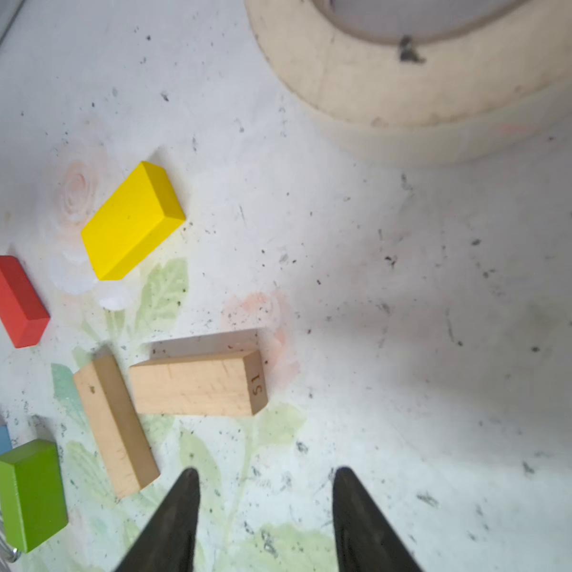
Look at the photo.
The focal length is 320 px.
Of the green block at (29, 495) and the yellow block at (134, 220), the lower depth value goes to the yellow block.
The real width of the yellow block at (134, 220) is roughly 3 centimeters.
